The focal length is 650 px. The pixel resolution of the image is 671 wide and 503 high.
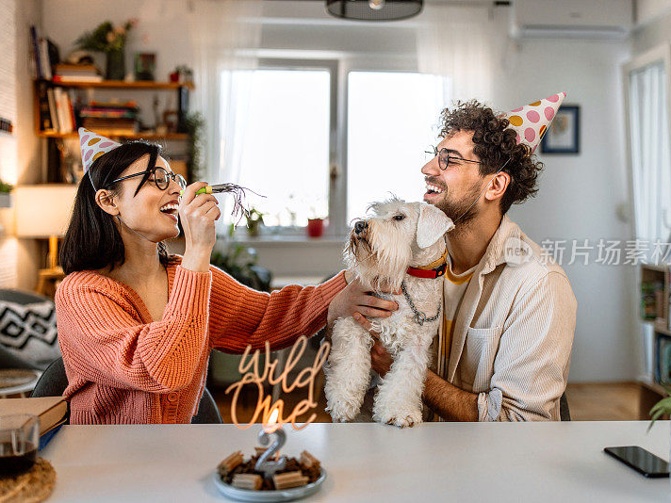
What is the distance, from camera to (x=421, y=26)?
5.51 m

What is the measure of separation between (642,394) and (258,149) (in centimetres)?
353

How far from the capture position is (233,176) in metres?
5.43

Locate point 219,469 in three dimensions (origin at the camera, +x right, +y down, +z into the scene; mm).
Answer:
(-192, 360, 1073)

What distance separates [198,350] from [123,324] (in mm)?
190

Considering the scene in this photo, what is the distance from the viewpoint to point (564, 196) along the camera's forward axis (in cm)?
567

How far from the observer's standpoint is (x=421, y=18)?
5.50 metres

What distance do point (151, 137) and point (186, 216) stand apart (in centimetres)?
404

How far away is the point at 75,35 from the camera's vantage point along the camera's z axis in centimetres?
530

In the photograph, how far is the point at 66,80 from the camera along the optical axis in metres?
5.01

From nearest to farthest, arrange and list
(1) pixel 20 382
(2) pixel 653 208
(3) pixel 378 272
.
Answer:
(3) pixel 378 272
(1) pixel 20 382
(2) pixel 653 208

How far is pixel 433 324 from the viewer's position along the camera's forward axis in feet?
5.35

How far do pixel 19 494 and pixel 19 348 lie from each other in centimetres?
320

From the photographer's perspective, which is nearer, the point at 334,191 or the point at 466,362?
the point at 466,362

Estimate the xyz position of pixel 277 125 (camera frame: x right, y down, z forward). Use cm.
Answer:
(-51, -110, 567)

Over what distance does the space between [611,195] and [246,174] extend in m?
3.20

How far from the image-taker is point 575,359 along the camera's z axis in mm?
5688

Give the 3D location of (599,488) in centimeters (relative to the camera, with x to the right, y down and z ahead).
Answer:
(44, 40, 109)

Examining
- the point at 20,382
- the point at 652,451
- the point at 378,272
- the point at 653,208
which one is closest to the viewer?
the point at 652,451

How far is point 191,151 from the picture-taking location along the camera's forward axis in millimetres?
5248

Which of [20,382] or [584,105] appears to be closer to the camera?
[20,382]

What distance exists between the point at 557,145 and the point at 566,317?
14.0ft
